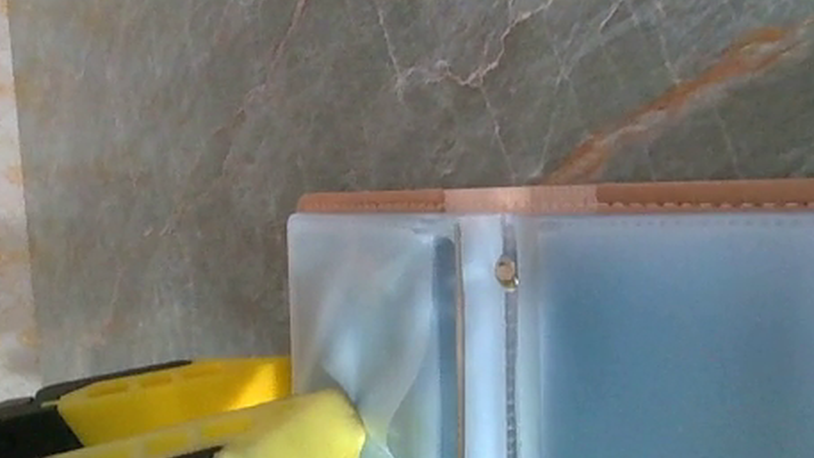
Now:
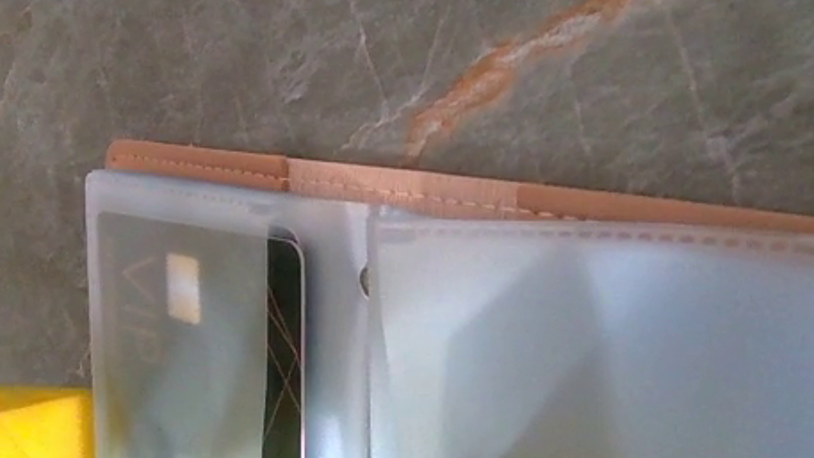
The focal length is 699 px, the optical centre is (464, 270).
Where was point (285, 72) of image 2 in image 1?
[439, 153]
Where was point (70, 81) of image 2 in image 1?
[274, 161]
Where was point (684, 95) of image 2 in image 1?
[729, 167]
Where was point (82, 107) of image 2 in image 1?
[284, 181]
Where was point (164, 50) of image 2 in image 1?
[347, 138]
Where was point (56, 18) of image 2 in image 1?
[264, 115]
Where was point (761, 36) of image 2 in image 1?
[780, 124]
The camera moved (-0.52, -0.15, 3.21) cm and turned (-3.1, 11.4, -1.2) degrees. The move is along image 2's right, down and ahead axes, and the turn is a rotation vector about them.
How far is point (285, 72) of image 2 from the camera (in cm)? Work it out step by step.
In image 1: (439, 153)
Lens distortion: small
Without the rotation = (439, 153) rotated by (3.1, -11.4, 1.2) degrees = (299, 108)
Disparity in y = 108 − 72 = 36 px
Pixels from centre = 108 − 270 = -162 px
Depth = (focal length × move down − pixels from centre × move ahead) / disparity = (699 × (-0.15) − (-162) × 3.21) / 36 = (-104.85 − (-520.02)) / 36 = 415.17 / 36 = 11.5 cm
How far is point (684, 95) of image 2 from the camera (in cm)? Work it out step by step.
In image 1: (729, 167)
Lens distortion: small
Without the rotation = (729, 167) rotated by (3.1, -11.4, 1.2) degrees = (583, 138)
Disparity in x = 583 − 684 = -101 px
Pixels from centre = 583 − 464 = 119 px
Depth = (focal length × move right − pixels from centre × move ahead) / disparity = (699 × (-0.52) − 119 × 3.21) / (-101) = (-363.48 − 381.99) / (-101) = -745.47 / (-101) = 7.4 cm
